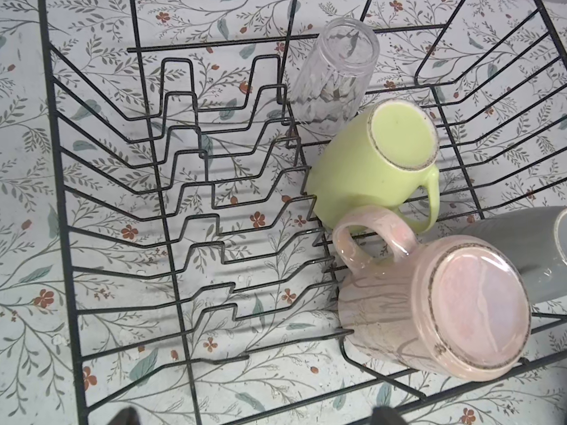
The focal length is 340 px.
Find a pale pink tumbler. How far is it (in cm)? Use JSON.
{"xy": [433, 306], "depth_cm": 20.0}
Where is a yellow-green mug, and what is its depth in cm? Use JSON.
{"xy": [376, 162], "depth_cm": 24.1}
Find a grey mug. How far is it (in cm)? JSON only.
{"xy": [556, 243], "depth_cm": 24.3}
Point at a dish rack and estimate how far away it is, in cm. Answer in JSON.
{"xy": [203, 270], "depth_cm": 33.0}
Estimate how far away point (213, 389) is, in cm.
30.4
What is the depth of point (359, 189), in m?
0.264
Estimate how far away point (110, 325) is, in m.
0.304
